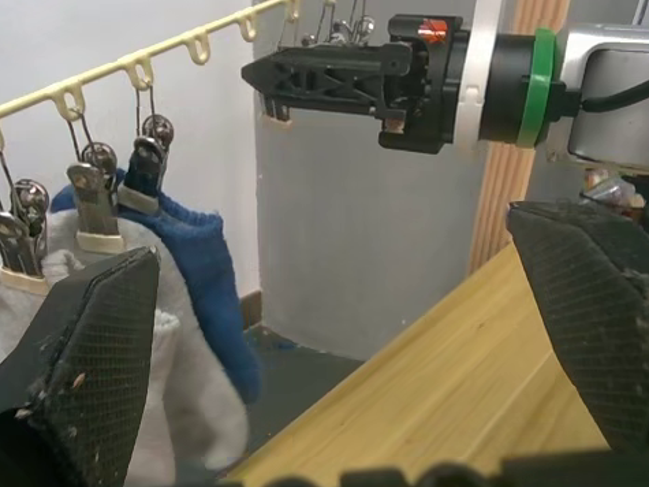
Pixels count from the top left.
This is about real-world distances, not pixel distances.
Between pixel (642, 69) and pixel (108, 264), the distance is 20.3 centimeters.
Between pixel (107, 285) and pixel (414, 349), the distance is 40.2 centimeters.
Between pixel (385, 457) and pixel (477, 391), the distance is 9.6 centimeters.
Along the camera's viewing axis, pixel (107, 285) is 8.1 centimeters out.
